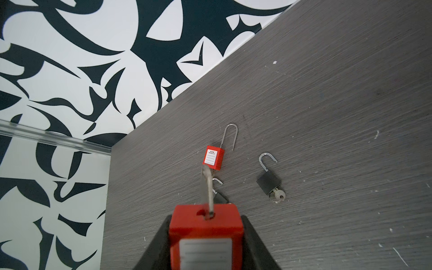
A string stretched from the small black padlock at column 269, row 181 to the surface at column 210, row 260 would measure 21.7 centimeters.
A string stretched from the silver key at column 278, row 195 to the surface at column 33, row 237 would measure 72.4 centimeters.
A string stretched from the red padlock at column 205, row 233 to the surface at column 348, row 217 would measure 24.0 centimeters.
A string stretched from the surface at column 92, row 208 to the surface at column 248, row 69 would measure 74.7 centimeters.
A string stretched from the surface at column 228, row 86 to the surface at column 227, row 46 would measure 12.2 centimeters.
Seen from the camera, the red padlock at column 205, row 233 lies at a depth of 7.5 centimeters.
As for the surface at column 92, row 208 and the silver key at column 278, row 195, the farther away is the surface at column 92, row 208.
